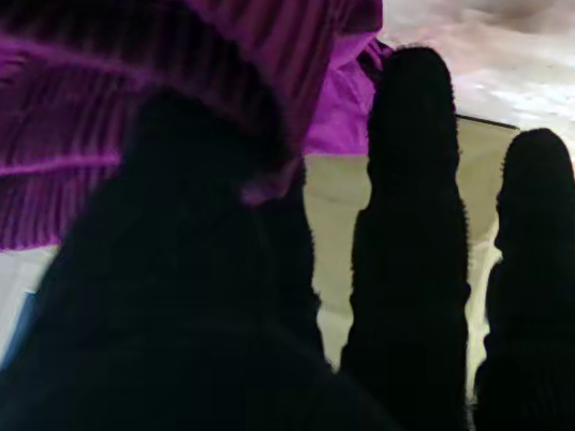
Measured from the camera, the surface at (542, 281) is 0.113 m away.
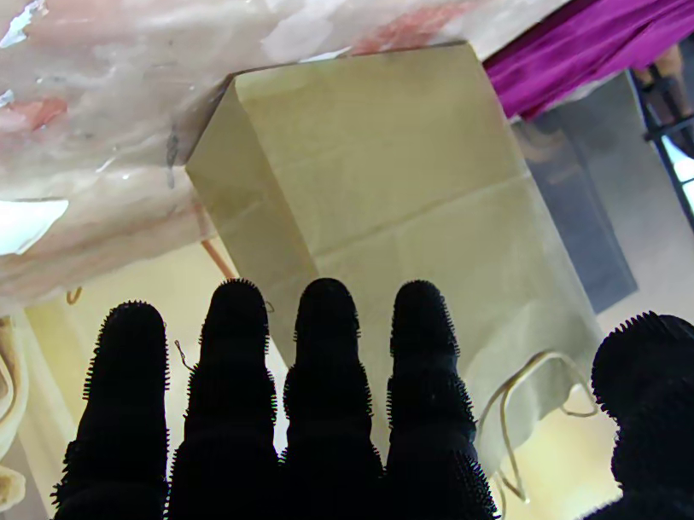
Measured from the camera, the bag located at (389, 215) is 0.273 m away.
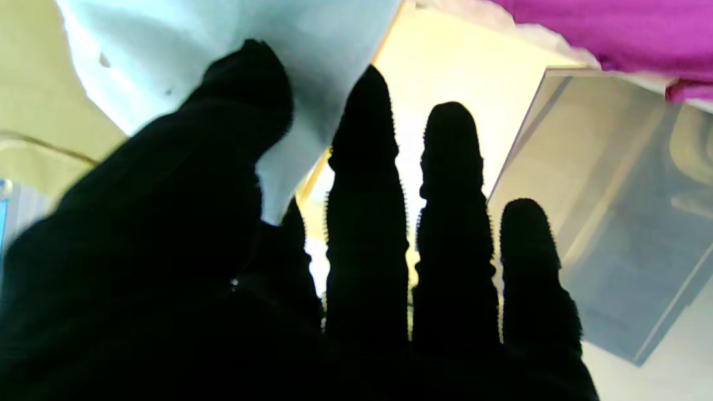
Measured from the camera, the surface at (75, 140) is 0.218 m away.
